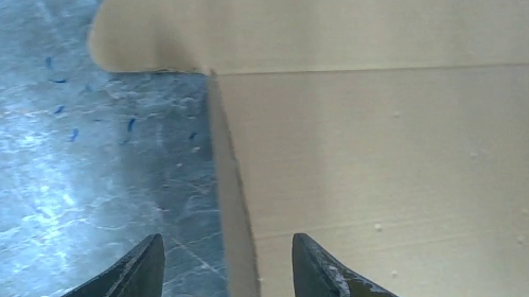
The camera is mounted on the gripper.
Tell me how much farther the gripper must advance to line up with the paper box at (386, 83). 11.2 centimetres.
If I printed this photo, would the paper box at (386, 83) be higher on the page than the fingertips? Yes.
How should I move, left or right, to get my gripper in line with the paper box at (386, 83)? Right.
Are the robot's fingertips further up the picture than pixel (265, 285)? Yes.
